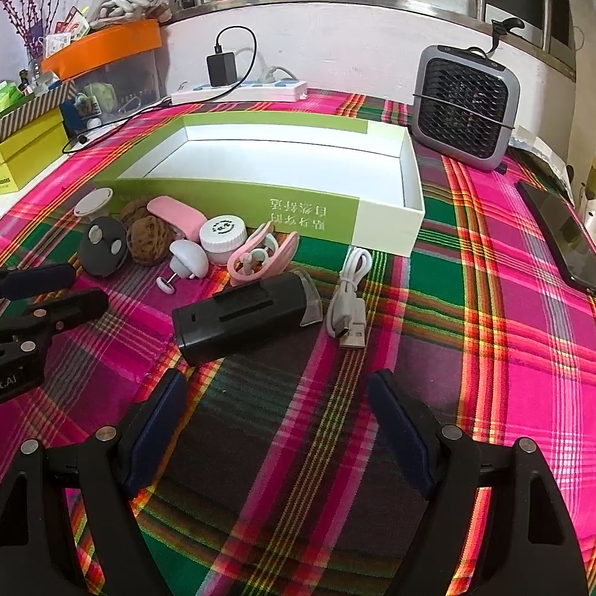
Operator: Give me the range from the camera to the grey fan heater.
Robot: Close to 19.6 centimeters.
Operator: What's the minimum gripper opening that fits around the white round lid at pixel (223,233)?
Robot: That'd be about 2.7 centimeters.
Operator: Ranking the pink clip at pixel (260,248) and the plaid cloth by distance from the camera, which comes out farther?
Robot: That's the pink clip.
Operator: Looking at this photo, what's the depth of the white round lid at pixel (223,233)?
Robot: It's about 15.8 centimeters away.
